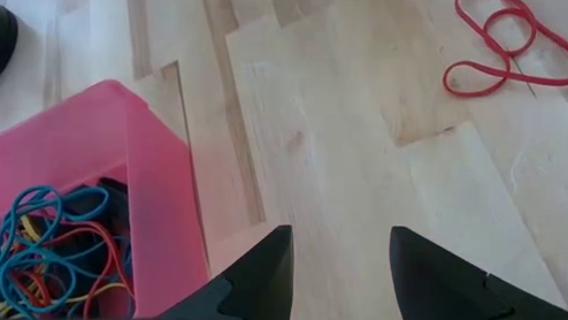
Q: Tell me the sideways distance I'd have to cover to line up with the pink bin at (89,139). Answer in a sentence.
A: Seen from the wrist camera, the pink bin at (89,139) is offset from the fingertips by 16.2cm left.
Q: gripper pushed 7cm where it points... still short of the pink bin at (89,139)? True or false?
A: True
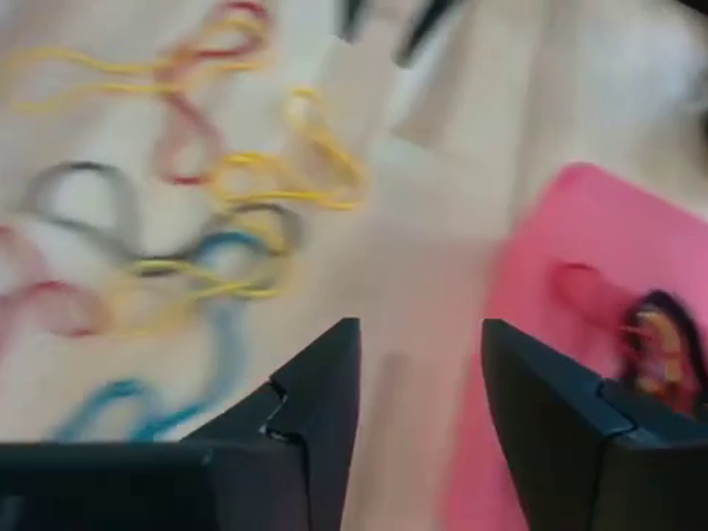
Q: Tell me the sideways distance I'd have to cover to line up with the bin at (655,325). Answer in a sentence.
A: Seen from the wrist camera, the bin at (655,325) is offset from the fingertips by 14.6cm right.
Q: gripper pushed 10cm where it points... still short of the bin at (655,325)? True or false?
A: True
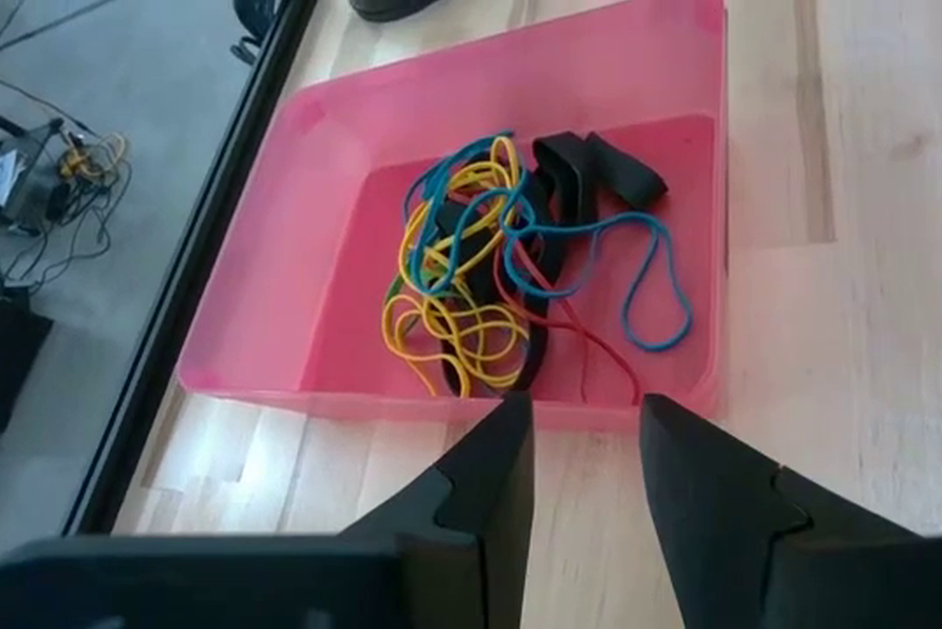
Q: Tell me the sideways distance I'd have to cover to line up with the bright pink translucent bin at (305,261). Answer in a sentence.
A: Seen from the wrist camera, the bright pink translucent bin at (305,261) is offset from the fingertips by 15.0cm left.
Q: gripper pushed 40cm where it points... still short of the bright pink translucent bin at (305,261)? True or false?
A: False
